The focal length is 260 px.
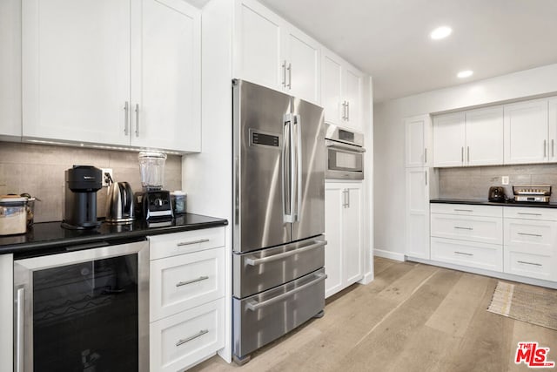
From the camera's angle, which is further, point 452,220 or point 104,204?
point 452,220

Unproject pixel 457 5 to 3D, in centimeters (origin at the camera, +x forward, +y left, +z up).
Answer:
(200, -136, 137)

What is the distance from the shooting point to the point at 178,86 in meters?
1.92

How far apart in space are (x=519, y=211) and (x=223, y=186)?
358 cm

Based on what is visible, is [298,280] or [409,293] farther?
[409,293]

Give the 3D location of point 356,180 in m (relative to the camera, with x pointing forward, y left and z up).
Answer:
(2.97, -0.88, 0.06)

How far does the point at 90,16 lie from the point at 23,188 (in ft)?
3.61

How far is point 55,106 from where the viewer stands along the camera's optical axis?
1.44 meters

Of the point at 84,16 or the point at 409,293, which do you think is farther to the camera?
the point at 409,293

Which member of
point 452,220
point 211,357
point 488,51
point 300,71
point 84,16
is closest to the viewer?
point 84,16

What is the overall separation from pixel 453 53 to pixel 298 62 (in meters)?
1.76

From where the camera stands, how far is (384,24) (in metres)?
2.25

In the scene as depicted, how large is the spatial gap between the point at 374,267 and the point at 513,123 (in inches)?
102

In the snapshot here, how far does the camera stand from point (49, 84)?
142cm

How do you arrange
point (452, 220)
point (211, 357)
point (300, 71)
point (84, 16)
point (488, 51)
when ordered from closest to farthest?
point (84, 16)
point (211, 357)
point (300, 71)
point (488, 51)
point (452, 220)

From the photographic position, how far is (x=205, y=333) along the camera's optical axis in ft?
5.58

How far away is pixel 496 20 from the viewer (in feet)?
7.22

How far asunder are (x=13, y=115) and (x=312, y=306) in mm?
2328

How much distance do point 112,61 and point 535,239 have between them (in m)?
4.52

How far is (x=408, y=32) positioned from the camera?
2361 mm

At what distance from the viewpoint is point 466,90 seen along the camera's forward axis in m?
3.58

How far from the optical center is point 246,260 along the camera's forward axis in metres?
1.76

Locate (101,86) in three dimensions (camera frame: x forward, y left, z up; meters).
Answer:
(1.58, 1.06, 0.59)
